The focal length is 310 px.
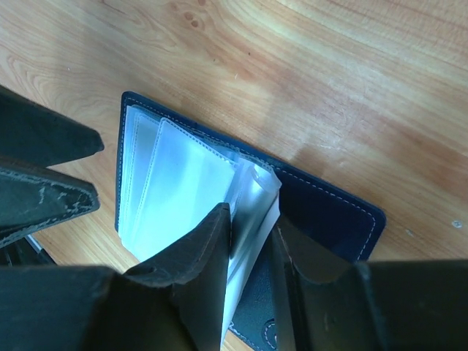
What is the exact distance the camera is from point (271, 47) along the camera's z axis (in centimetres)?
13.4

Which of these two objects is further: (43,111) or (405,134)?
(43,111)

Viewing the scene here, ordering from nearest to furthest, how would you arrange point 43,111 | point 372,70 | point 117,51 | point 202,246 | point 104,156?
1. point 202,246
2. point 372,70
3. point 43,111
4. point 117,51
5. point 104,156

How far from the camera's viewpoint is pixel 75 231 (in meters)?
0.282

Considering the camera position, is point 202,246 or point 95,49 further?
point 95,49

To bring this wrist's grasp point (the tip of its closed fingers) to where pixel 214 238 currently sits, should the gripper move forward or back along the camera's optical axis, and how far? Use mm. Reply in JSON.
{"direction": "back", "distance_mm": 51}

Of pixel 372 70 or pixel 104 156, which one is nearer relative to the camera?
pixel 372 70

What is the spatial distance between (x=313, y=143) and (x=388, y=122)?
0.031m

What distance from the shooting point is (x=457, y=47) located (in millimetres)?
96

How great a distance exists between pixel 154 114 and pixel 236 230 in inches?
3.46

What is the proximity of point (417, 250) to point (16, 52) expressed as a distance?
12.63 inches

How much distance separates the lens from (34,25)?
241 millimetres

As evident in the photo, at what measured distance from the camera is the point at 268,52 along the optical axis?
135mm

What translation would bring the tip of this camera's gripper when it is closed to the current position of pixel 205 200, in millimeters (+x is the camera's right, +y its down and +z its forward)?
(-17, -4, 16)

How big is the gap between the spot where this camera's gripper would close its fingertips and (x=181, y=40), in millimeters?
92

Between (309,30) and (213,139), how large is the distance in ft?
0.226

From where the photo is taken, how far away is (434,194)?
0.361 feet

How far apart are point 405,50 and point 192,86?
10.1 centimetres

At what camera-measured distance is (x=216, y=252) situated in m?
0.095

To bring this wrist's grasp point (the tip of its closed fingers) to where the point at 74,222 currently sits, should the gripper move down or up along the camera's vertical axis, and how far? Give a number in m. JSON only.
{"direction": "down", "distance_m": 0.024}

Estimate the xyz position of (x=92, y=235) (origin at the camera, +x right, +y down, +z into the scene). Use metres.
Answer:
(-0.117, 0.050, 0.266)

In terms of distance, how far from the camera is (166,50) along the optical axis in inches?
6.69

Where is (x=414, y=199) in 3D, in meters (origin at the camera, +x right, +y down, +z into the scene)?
(0.068, 0.009, 0.114)

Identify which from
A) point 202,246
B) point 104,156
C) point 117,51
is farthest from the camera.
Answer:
point 104,156

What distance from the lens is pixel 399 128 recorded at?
0.112 metres

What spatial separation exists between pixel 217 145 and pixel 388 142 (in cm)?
8.1

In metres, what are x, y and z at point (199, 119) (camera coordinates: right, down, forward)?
(-0.018, -0.030, 0.168)
